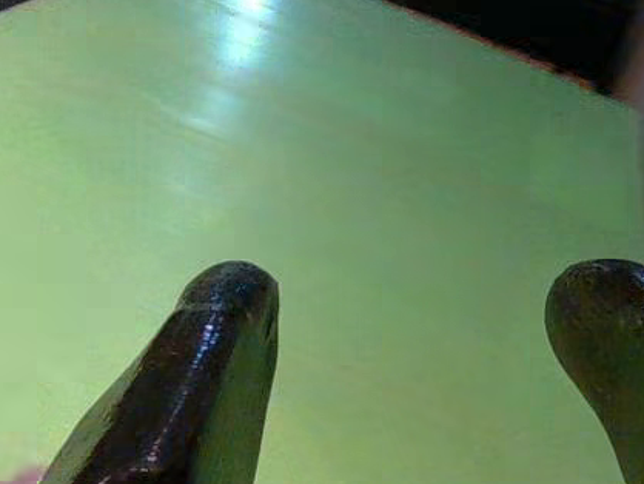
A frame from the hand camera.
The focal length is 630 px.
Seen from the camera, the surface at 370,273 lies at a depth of 317 millimetres.
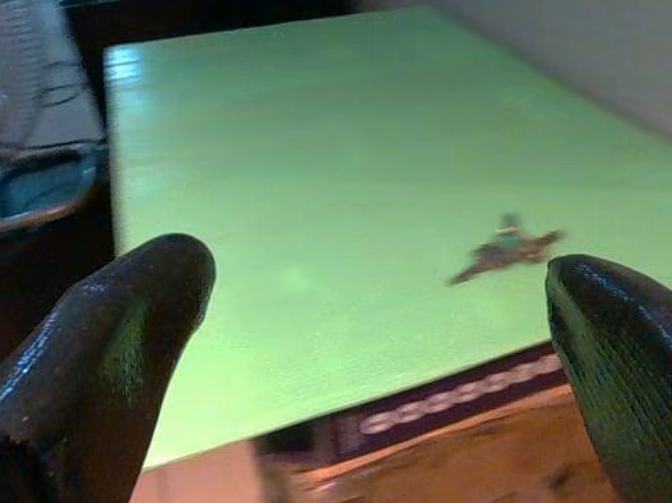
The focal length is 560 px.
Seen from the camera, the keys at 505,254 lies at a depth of 373 millimetres.
